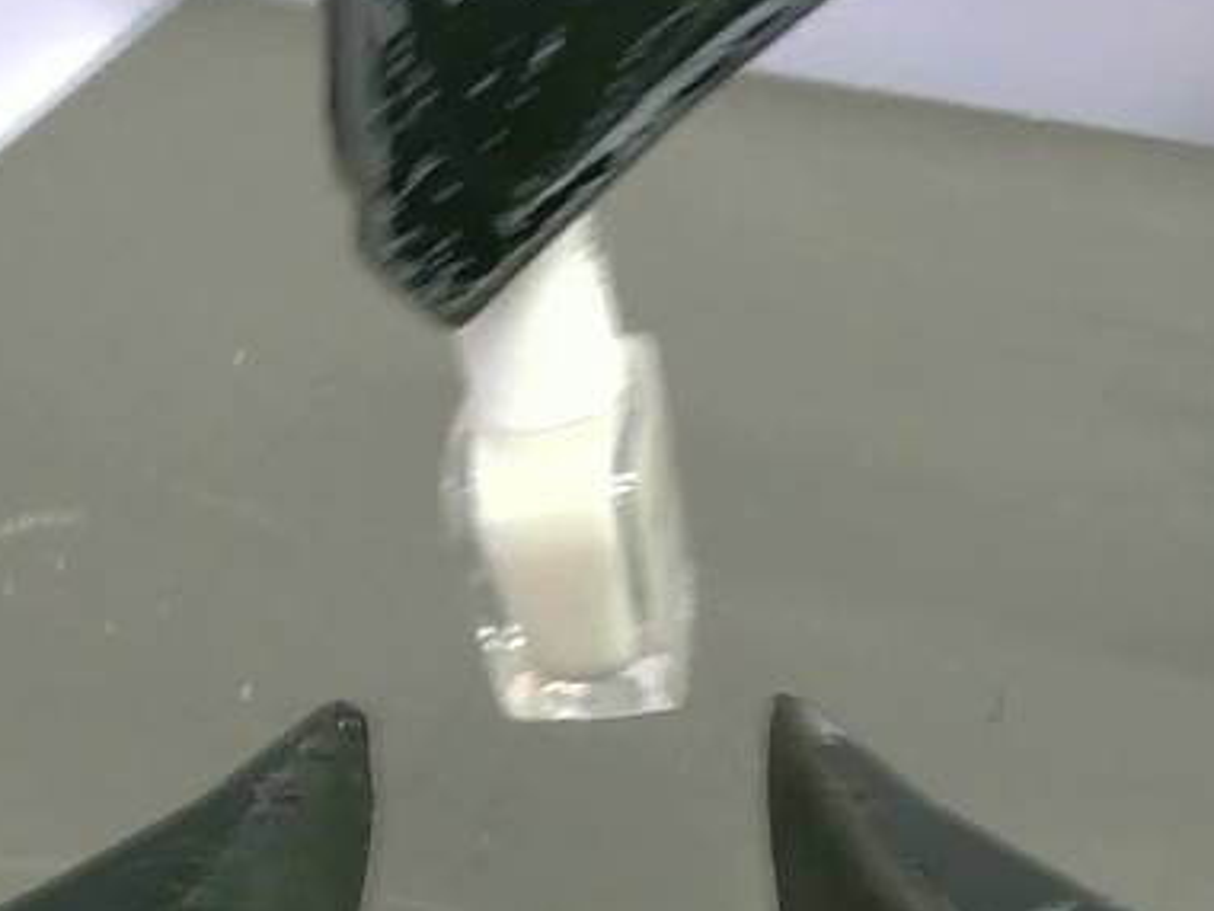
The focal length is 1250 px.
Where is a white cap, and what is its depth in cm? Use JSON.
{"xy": [544, 353], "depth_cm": 12.0}
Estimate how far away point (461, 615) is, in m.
0.467
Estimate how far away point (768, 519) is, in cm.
49.0
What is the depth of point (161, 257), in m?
0.623
